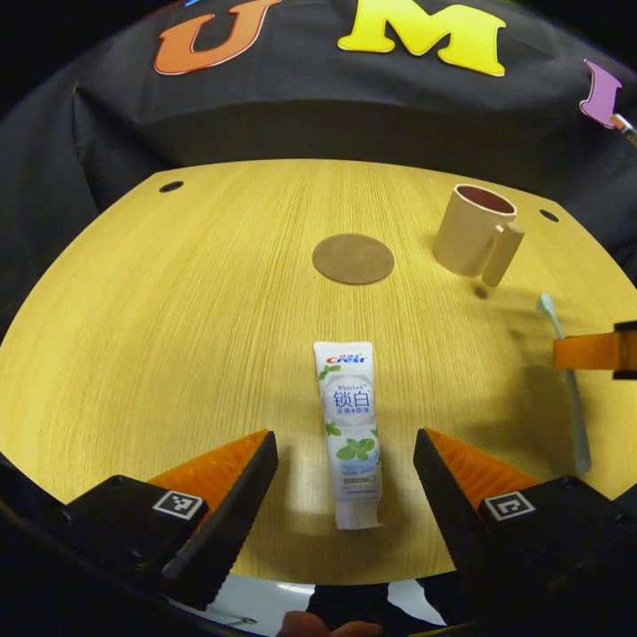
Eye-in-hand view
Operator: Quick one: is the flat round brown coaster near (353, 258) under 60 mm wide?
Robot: nope
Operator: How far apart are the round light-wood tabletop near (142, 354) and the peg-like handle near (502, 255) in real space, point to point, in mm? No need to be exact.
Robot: 356 mm
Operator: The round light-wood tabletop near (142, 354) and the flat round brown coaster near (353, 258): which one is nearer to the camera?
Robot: the round light-wood tabletop
